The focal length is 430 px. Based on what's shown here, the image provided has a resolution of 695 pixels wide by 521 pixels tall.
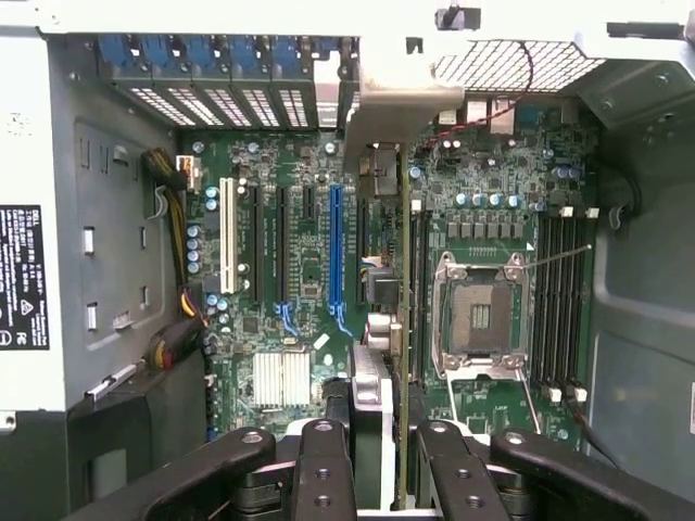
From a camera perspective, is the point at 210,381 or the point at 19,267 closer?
the point at 19,267

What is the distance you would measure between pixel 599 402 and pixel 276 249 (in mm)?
283

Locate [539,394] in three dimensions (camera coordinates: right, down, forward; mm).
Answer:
(155, 104, 343)

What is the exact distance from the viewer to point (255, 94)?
9.50 inches

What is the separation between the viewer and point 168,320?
0.31 metres

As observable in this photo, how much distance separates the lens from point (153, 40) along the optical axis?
20.0 cm

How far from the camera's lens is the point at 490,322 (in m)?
0.34

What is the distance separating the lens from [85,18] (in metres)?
0.17

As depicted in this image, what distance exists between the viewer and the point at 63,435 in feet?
0.63

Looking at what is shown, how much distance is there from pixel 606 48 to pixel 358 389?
0.636ft

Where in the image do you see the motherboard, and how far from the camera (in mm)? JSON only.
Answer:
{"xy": [308, 255], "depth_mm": 334}

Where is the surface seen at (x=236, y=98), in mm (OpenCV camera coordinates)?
(-64, -97, 246)

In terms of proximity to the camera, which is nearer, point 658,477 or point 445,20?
point 445,20

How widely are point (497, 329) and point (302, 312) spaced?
15.7 centimetres

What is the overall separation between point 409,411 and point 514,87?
0.25 metres

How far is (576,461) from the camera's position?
0.09 m

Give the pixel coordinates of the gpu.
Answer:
[380,325]

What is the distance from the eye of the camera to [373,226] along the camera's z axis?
13.14 inches
